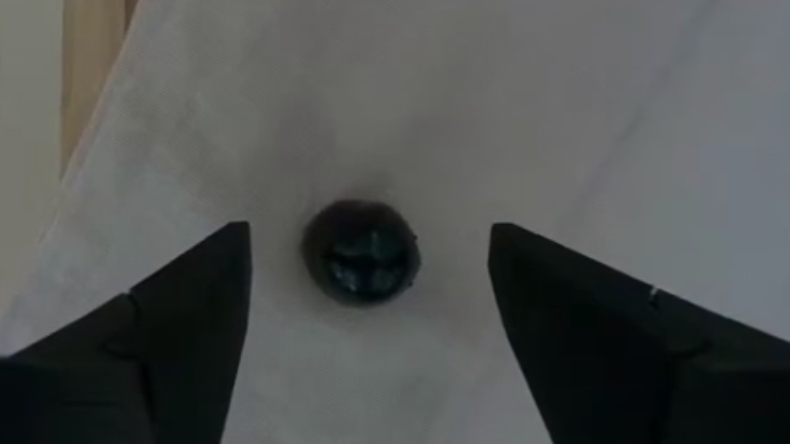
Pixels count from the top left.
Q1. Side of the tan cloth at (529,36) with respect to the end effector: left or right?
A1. Hmm, right.

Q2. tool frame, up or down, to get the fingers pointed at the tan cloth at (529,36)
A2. Shift up.

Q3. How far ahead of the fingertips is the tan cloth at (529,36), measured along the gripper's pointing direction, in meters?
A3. Around 0.033 m forward.

